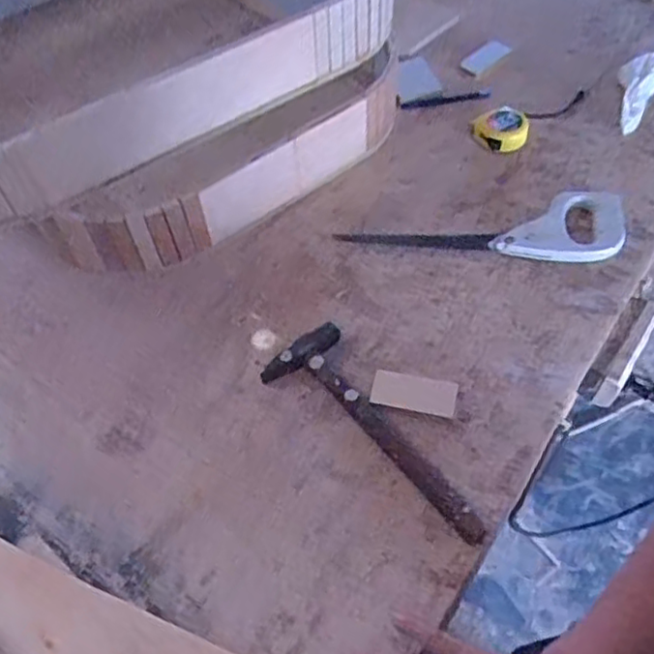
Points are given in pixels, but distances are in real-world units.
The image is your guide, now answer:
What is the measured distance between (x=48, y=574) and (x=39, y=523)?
5.8 cm

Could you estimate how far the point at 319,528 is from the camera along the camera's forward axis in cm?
64.4

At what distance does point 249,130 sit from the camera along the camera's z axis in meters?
0.888

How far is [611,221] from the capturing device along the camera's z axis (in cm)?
81.2

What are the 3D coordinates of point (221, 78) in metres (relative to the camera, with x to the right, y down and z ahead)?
(-0.131, -0.307, 0.829)

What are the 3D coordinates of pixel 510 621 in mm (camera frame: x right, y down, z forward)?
(351, 564, 1282)

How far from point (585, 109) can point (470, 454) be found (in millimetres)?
545

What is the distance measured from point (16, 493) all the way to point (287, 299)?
0.350 meters

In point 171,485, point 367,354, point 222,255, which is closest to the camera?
point 171,485

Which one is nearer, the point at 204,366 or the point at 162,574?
the point at 162,574

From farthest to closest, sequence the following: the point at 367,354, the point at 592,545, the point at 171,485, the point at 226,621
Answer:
the point at 592,545, the point at 367,354, the point at 171,485, the point at 226,621

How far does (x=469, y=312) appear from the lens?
76.8 cm

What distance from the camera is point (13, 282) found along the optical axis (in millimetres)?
815

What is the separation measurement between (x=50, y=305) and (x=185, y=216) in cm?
19.9

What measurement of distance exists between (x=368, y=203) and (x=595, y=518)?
2.997 feet

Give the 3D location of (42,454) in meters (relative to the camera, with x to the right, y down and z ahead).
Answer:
(-0.295, 0.132, 0.694)

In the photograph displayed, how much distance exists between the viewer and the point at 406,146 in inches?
36.60

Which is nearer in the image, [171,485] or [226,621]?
[226,621]

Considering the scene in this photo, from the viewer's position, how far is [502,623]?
50.47 inches

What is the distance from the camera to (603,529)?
1.349 metres

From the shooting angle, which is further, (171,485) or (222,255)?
(222,255)

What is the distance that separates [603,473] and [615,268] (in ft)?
2.608

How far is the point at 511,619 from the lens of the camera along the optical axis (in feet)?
4.221
